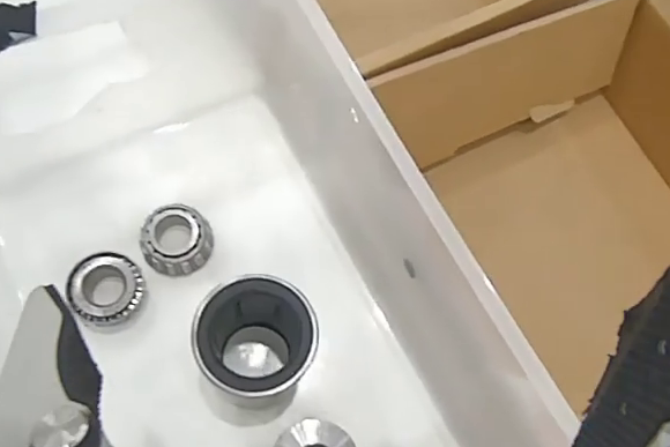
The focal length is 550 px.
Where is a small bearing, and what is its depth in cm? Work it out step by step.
Pixel: (176, 243)
Edges: (140, 239), (213, 239)
Size in pixels = 213 - 140 = 73 px
Actual size ≈ 3.7 cm
Distance from the camera = focal length × actual size / size in pixels = 550 × 3.7 / 73 = 27.9 cm
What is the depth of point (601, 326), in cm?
31.9
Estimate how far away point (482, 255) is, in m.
0.32
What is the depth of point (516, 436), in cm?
23.5
